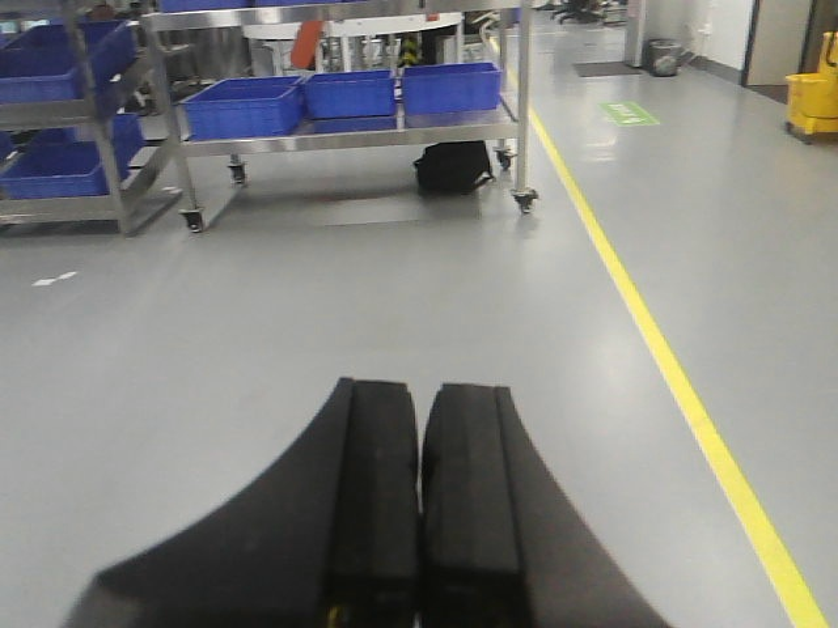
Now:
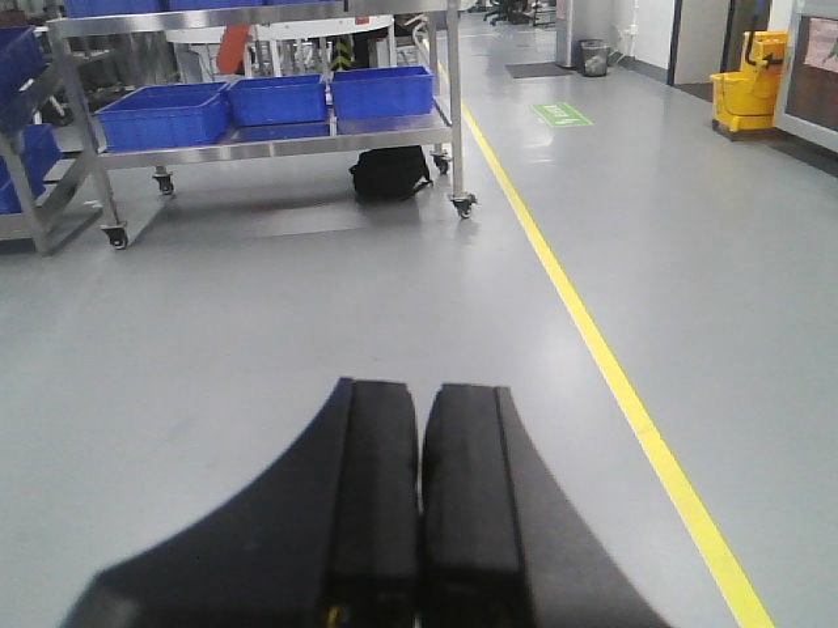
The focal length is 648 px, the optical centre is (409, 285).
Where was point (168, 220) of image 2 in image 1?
[240, 207]
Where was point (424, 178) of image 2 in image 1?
[486, 173]
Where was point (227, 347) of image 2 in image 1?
[294, 326]
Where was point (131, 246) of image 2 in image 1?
[206, 230]
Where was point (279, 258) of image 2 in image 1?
[344, 246]
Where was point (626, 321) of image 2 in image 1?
[686, 319]
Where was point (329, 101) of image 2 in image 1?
[398, 96]
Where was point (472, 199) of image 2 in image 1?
[533, 195]
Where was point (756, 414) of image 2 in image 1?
[815, 414]
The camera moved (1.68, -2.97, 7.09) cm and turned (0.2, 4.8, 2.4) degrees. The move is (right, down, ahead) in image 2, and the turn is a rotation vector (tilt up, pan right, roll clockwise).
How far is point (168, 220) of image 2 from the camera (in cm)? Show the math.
In image 1: (240, 207)
Lens distortion: small
Corrected for the turn = (240, 207) rotated by (-0.2, -4.8, -2.4) degrees = (177, 216)
Shift in x = 177 − 168 = 9 px, too small to triangulate
Depth ≈ 289.6 cm
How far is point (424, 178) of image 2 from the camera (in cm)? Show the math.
In image 1: (486, 173)
Lens distortion: small
Corrected for the turn = (486, 173) rotated by (-0.2, -4.8, -2.4) degrees = (427, 174)
Shift in y = 174 − 178 = -4 px, too small to triangulate
Depth ≈ 316.9 cm
